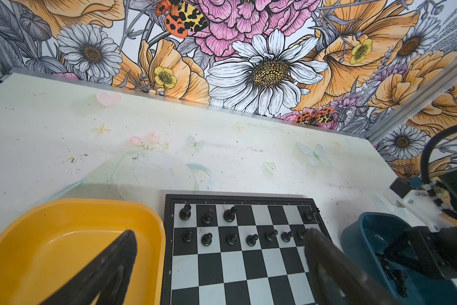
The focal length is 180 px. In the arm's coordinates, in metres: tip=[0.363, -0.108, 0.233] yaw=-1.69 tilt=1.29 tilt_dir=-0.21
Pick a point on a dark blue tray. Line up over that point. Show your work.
Dark blue tray: at (358, 234)
Going straight down, the gripper lands at: (168, 302)
Gap right in the picture ≈ 0.325 m
Gap up in the picture ≈ 0.091 m
Picture right, in the arm's axes = (cos(yaw), sin(yaw)) = (cos(-1.69), sin(-1.69)) = (-0.119, -0.993)
Picture up, in the arm's axes = (-sin(yaw), cos(yaw)) = (0.993, -0.119)
Move = gap right · picture right + gap up · picture up = 0.325 · (-0.119, -0.993) + 0.091 · (0.993, -0.119) = (0.052, -0.334) m
Target = tip + move = (0.363, -0.108) + (0.052, -0.334) = (0.415, -0.442) m
Distance to move = √(0.052² + (-0.334)²) = 0.338 m
Lined up before moving (within 0.02 m)? 0.338 ≥ 0.02, so no
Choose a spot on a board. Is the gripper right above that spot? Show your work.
Board: at (220, 274)
Going straight down, the gripper lands at: (168, 302)
Gap right in the picture ≈ 0.065 m
Gap up in the picture ≈ 0.028 m
Picture right, in the arm's axes = (cos(yaw), sin(yaw)) = (cos(-1.69), sin(-1.69)) = (-0.119, -0.993)
Picture up, in the arm's axes = (-sin(yaw), cos(yaw)) = (0.993, -0.119)
Move = gap right · picture right + gap up · picture up = 0.065 · (-0.119, -0.993) + 0.028 · (0.993, -0.119) = (0.020, -0.068) m
Target = tip + move = (0.363, -0.108) + (0.020, -0.068) = (0.383, -0.176) m
Distance to move = √(0.020² + (-0.068)²) = 0.071 m
Lined up (within 0.02 m)? 0.071 ≥ 0.02, so no
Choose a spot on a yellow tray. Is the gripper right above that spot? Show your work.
Yellow tray: at (55, 239)
Going straight down, the gripper lands at: (168, 302)
Gap right in the picture ≈ -0.157 m
Gap up in the picture ≈ 0.054 m
Picture right, in the arm's axes = (cos(yaw), sin(yaw)) = (cos(-1.69), sin(-1.69)) = (-0.119, -0.993)
Picture up, in the arm's axes = (-sin(yaw), cos(yaw)) = (0.993, -0.119)
Move = gap right · picture right + gap up · picture up = -0.157 · (-0.119, -0.993) + 0.054 · (0.993, -0.119) = (0.072, 0.149) m
Target = tip + move = (0.363, -0.108) + (0.072, 0.149) = (0.435, 0.041) m
Distance to move = √(0.072² + 0.149²) = 0.165 m
Lined up (within 0.02 m)? 0.165 ≥ 0.02, so no
